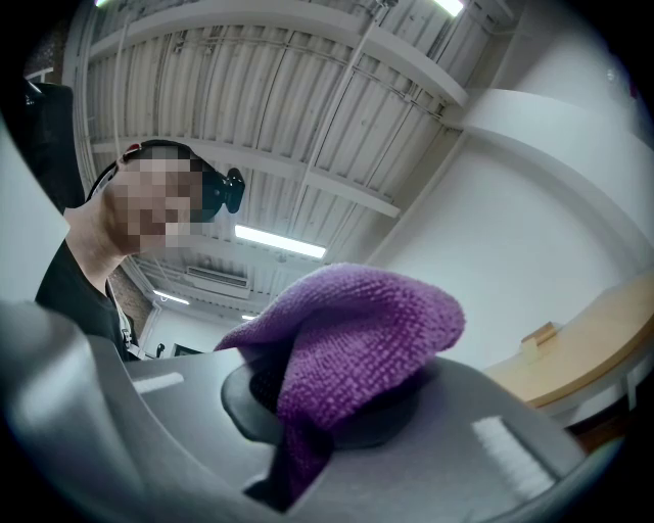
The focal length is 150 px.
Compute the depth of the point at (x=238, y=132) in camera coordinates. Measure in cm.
132.4 cm
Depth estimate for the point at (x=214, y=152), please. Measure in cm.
125.7 cm
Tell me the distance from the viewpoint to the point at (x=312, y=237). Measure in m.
2.523 m
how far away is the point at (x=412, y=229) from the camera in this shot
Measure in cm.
177.5 cm
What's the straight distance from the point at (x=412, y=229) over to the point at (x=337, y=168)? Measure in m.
1.182 m
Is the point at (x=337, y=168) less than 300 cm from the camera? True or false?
true
